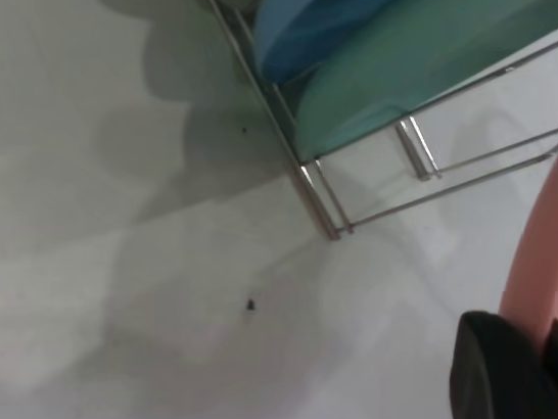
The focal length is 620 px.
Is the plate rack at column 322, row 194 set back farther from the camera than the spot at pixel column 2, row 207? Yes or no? yes
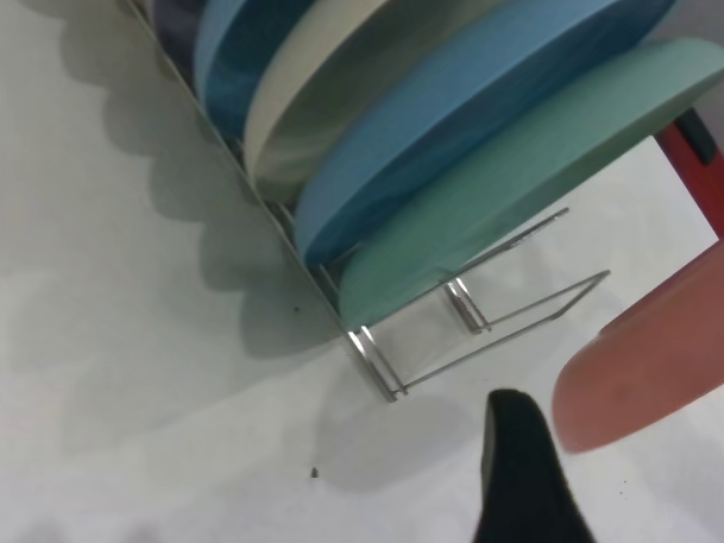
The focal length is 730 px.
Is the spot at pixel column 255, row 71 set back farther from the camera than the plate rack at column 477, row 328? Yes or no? no
